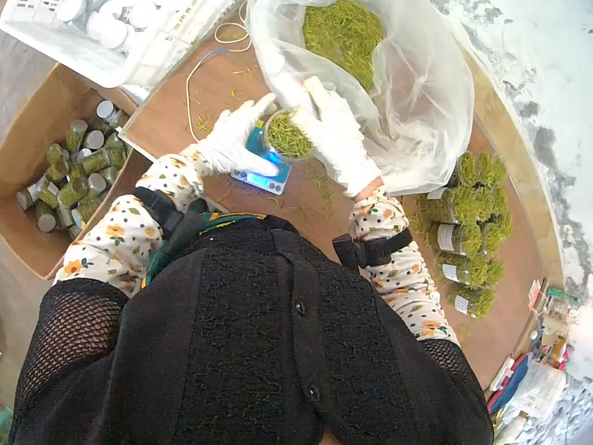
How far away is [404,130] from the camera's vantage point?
0.504 meters

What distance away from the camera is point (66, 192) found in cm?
74.8

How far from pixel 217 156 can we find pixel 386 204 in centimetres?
24.1

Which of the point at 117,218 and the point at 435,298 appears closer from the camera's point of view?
the point at 117,218

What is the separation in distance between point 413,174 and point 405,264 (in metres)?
0.237

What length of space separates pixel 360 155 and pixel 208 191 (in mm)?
289

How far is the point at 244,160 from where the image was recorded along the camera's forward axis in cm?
38.3

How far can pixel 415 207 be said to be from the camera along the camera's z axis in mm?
640

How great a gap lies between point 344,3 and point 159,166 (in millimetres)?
558

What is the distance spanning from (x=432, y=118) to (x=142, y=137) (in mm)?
577

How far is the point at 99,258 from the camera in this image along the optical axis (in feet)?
0.742

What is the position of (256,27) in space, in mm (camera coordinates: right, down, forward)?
(-66, -384, 427)

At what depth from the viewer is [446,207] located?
0.557 metres

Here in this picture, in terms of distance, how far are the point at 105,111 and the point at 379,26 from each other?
1.127 metres

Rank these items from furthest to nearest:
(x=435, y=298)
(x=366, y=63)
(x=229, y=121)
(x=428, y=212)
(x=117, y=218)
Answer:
(x=428, y=212) > (x=366, y=63) > (x=229, y=121) > (x=435, y=298) > (x=117, y=218)

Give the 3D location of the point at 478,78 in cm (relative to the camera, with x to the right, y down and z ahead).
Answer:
(55.8, -41.8, 58.1)

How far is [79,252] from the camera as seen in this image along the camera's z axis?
20.9 cm

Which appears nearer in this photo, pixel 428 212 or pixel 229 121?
pixel 229 121

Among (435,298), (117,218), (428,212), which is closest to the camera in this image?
(117,218)

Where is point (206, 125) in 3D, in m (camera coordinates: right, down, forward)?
(-0.171, -0.190, 0.481)

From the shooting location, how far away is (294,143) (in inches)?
15.39

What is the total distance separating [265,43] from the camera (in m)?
0.432
